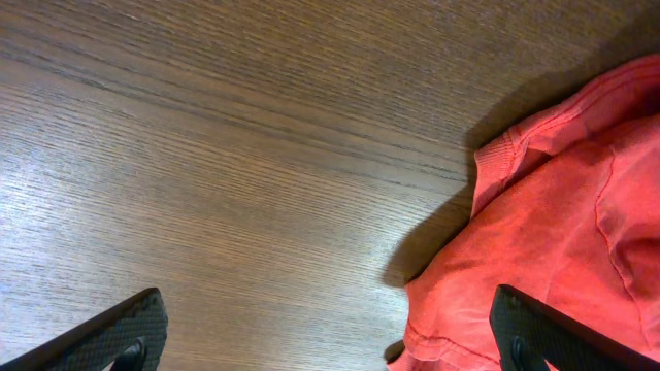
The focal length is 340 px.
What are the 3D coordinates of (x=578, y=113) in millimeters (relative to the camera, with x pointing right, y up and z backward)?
(123, 36, -166)

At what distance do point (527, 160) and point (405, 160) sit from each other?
0.212 ft

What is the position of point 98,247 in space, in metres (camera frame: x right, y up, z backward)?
(-0.132, -0.035, -0.188)

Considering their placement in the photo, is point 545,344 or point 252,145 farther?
point 252,145

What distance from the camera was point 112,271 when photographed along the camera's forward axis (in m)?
0.20

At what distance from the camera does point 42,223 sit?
17.7 centimetres

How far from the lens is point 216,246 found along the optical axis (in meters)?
0.20

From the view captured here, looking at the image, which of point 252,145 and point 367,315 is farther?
point 367,315

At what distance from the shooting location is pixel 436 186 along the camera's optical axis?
19.2 cm

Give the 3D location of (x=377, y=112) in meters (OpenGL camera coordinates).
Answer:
(0.023, 0.037, -0.168)

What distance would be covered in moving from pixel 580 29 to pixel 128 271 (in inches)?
10.80

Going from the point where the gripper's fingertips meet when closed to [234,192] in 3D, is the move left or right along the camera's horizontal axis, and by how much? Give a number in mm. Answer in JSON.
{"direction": "left", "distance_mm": 51}

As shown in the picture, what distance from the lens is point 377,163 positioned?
18.1 cm

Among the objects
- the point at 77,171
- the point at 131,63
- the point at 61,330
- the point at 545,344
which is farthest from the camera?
the point at 61,330

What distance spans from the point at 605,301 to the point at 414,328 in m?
0.12

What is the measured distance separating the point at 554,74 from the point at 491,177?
6.0 cm

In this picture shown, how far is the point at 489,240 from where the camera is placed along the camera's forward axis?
0.614 ft

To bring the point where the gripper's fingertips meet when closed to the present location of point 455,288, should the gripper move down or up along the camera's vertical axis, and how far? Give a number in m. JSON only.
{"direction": "down", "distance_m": 0.027}

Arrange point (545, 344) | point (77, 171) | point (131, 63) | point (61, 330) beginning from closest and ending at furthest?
point (545, 344), point (131, 63), point (77, 171), point (61, 330)

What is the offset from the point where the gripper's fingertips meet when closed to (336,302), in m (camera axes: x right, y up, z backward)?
(0.005, -0.045, -0.132)

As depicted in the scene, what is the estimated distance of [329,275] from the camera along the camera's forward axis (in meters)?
0.21

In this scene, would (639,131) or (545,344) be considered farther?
(639,131)

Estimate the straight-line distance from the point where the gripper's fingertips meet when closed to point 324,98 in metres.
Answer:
0.10

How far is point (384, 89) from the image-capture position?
6.41 inches

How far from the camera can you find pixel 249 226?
19.2 cm

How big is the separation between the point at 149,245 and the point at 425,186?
16.2 centimetres

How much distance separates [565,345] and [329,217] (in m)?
0.14
